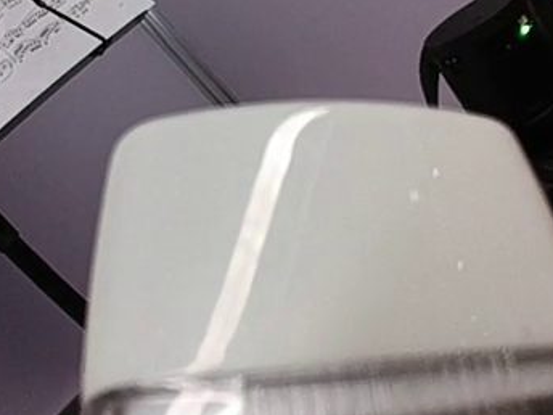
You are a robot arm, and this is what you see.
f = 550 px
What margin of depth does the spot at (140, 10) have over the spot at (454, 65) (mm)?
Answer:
183 mm
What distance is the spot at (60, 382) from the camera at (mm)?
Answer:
712 mm
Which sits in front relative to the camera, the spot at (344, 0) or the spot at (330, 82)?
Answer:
the spot at (344, 0)
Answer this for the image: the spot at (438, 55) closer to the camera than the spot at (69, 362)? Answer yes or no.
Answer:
yes
